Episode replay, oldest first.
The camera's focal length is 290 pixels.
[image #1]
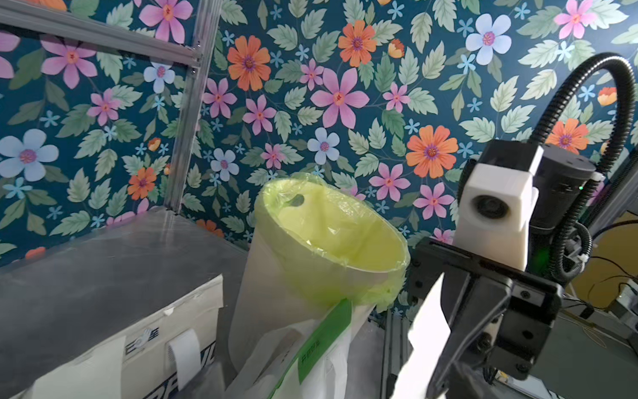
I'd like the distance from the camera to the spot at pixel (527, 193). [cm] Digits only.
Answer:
14.4
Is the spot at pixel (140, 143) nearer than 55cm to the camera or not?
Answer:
No
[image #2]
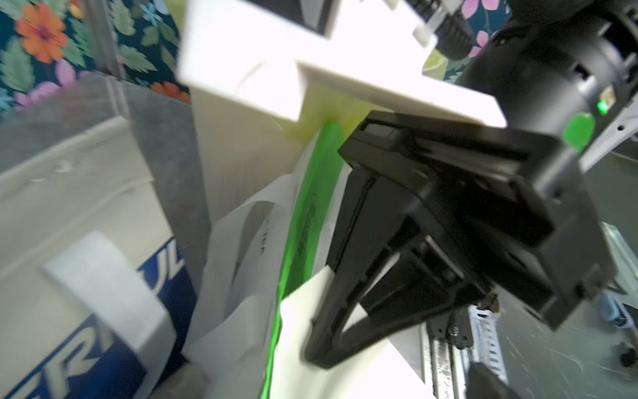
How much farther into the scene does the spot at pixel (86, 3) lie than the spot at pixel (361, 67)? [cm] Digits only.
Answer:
52.6
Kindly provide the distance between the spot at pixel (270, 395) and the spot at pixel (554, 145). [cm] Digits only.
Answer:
12.0
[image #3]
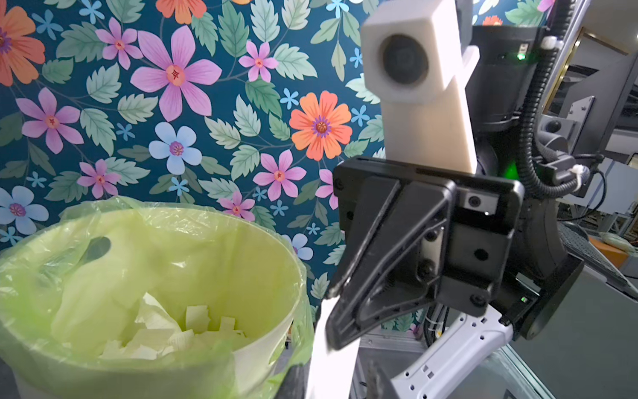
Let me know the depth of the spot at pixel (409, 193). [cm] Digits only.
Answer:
13.9
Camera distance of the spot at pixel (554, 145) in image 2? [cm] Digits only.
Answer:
6.5
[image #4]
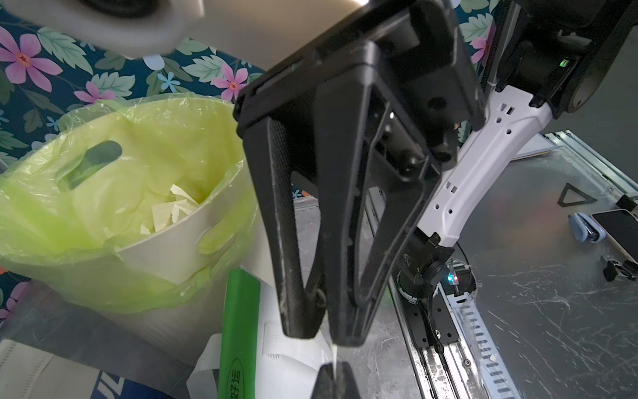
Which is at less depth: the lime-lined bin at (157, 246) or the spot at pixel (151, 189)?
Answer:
lime-lined bin at (157, 246)
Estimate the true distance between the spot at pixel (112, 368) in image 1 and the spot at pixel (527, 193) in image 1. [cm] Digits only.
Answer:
31.7
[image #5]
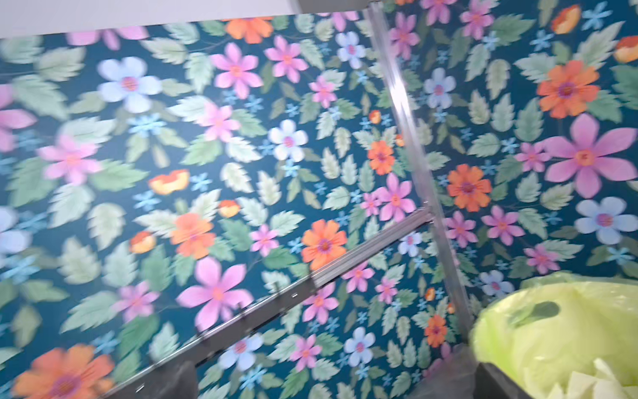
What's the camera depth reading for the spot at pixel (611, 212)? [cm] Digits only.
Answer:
47.4
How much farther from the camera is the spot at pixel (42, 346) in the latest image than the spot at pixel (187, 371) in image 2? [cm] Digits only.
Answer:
37.7
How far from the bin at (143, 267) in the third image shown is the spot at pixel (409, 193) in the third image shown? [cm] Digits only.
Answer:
39.7
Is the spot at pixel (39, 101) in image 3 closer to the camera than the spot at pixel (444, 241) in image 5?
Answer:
Yes
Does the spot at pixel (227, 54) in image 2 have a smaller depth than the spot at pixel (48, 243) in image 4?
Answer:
Yes
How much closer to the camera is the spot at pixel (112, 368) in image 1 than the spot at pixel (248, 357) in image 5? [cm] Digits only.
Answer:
36.1
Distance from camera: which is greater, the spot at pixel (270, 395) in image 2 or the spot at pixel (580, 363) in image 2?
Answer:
spot at pixel (580, 363) in image 2
